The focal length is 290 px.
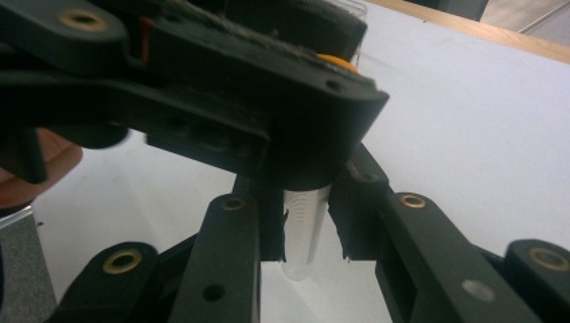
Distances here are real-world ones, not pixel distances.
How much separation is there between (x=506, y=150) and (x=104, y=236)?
12.27 inches

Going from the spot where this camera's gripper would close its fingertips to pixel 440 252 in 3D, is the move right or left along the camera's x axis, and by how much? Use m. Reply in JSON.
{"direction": "right", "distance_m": 0.026}

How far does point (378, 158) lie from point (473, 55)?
21.4cm

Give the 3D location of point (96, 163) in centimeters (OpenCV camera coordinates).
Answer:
(-15.9, 0.2, 24.5)

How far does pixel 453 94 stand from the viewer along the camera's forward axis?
0.950 feet

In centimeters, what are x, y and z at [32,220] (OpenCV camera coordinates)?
(-18.1, 4.2, 20.9)

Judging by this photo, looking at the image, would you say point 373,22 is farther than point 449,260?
Yes

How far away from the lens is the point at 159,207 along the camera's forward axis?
21.2 cm

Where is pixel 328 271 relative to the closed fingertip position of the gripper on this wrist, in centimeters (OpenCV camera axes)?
(1.8, 6.0, 6.3)

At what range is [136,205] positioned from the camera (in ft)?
0.703

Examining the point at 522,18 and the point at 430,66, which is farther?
the point at 522,18

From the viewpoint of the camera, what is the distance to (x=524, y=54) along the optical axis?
0.336 meters

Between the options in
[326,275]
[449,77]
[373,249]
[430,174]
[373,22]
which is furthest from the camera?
[373,22]

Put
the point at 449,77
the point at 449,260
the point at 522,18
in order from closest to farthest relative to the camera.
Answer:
the point at 449,260 < the point at 449,77 < the point at 522,18

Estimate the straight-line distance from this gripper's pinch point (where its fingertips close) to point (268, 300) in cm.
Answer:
9.2

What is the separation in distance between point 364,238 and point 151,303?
0.063m

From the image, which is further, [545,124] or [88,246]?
[545,124]

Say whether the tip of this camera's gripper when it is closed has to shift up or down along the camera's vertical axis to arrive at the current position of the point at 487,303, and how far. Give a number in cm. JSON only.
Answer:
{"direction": "down", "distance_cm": 2.0}

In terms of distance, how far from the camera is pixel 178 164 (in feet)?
0.789

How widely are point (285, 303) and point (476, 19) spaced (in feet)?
6.817

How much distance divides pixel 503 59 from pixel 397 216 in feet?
1.167

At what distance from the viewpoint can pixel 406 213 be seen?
0.262ft

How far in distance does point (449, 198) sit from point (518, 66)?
0.222 meters

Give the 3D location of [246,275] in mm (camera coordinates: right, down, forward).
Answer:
(-8, 23, 60)

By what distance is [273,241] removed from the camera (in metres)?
0.096

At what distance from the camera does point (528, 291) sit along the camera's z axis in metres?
0.065

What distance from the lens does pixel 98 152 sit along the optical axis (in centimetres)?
25.4
